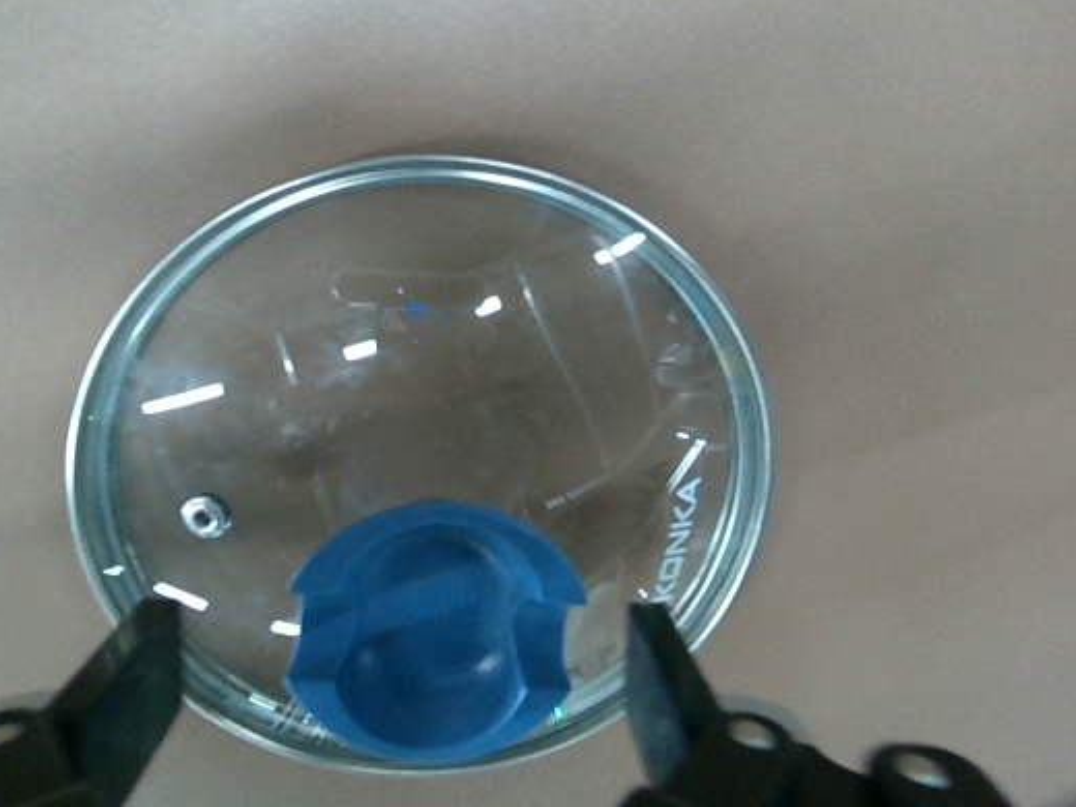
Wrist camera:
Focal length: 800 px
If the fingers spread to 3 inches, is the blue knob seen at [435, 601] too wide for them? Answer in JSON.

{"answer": false}

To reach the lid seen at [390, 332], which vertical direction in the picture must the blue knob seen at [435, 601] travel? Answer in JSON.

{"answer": "up"}

